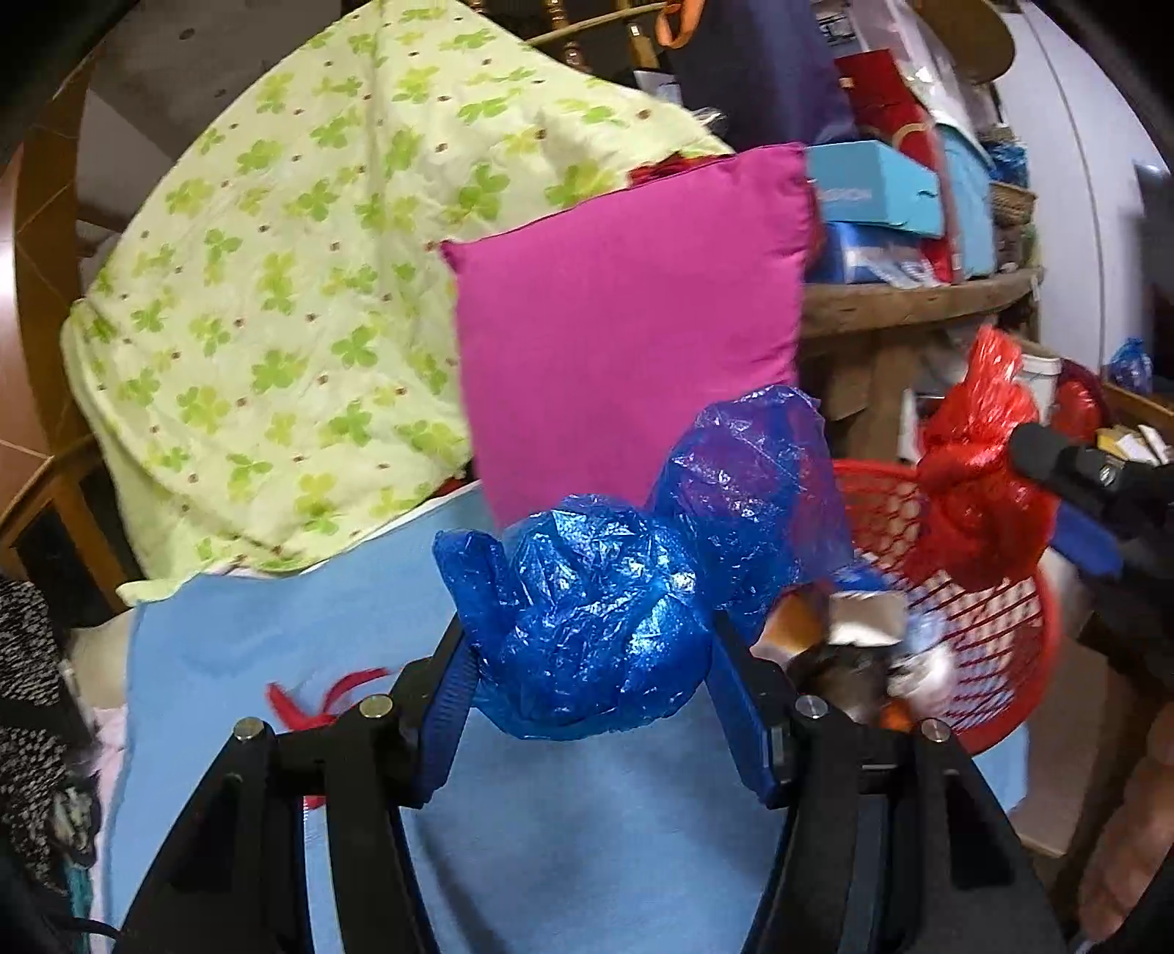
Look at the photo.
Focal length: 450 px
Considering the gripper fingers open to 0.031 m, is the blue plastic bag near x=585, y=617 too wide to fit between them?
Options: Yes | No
Yes
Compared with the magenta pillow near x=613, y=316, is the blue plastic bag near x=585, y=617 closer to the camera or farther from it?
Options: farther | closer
closer
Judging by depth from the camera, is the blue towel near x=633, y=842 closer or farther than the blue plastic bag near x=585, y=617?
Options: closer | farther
farther
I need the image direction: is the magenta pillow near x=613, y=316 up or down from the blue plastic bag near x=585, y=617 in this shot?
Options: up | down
up
